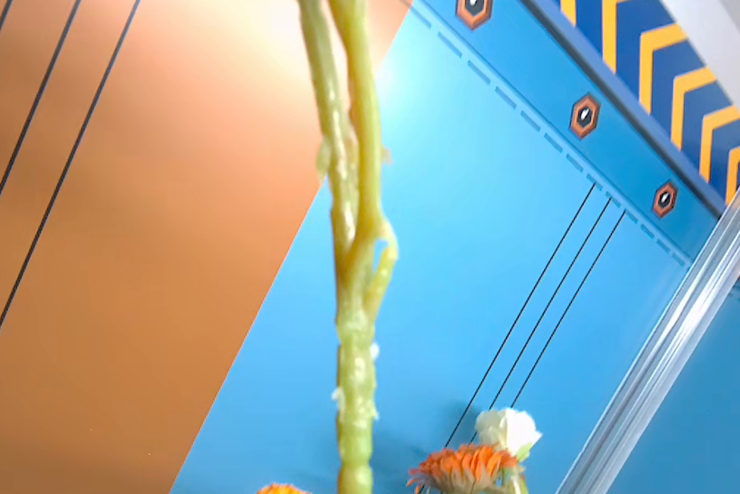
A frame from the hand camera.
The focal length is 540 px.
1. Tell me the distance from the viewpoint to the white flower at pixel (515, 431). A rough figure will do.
0.63 m.
